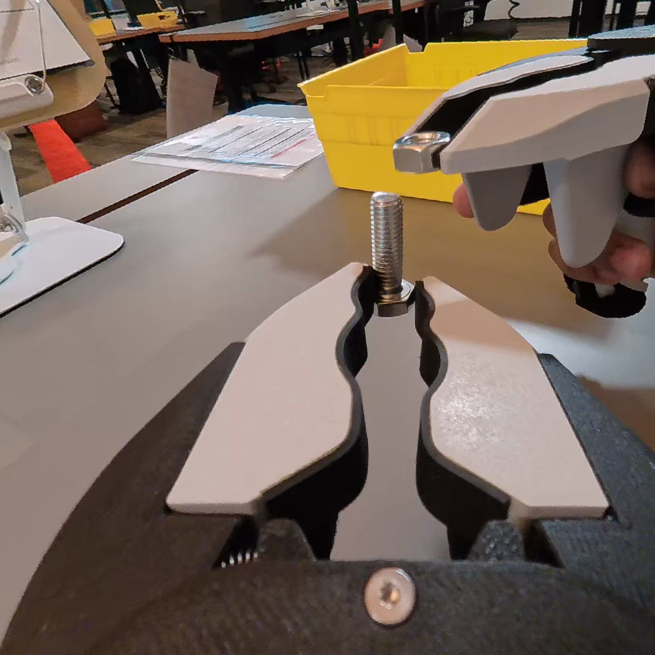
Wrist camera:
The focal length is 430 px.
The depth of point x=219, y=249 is 40.2cm.
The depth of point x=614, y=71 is 10.8cm.
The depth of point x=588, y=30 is 119.2cm.
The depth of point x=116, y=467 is 7.7cm.
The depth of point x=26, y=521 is 22.8cm.
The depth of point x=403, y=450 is 20.6cm.
